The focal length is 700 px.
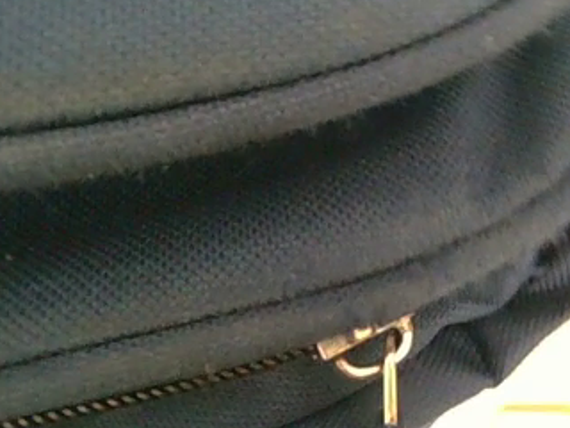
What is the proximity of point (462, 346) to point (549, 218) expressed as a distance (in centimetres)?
5.2

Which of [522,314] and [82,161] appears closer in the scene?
[82,161]

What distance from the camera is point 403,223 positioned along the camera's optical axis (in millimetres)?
79

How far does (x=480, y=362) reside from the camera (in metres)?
0.136

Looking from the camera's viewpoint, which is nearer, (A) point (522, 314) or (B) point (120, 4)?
(B) point (120, 4)

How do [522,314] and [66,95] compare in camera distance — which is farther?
[522,314]

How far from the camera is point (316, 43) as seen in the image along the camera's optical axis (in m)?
0.065

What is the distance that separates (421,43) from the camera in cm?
6.8

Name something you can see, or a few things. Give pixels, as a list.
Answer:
- metal slider (364, 345)

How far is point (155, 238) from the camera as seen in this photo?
74 mm

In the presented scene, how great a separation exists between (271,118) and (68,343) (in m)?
0.031

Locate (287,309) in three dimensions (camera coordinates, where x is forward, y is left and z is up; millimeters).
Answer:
(80, 0, -11)

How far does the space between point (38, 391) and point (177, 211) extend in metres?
0.024

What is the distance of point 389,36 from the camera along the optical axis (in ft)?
0.219

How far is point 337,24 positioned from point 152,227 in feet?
0.093

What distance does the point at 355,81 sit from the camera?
2.65 inches

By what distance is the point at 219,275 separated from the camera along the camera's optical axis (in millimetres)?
75

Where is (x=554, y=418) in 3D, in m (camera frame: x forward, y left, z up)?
(0.165, -0.067, -0.051)
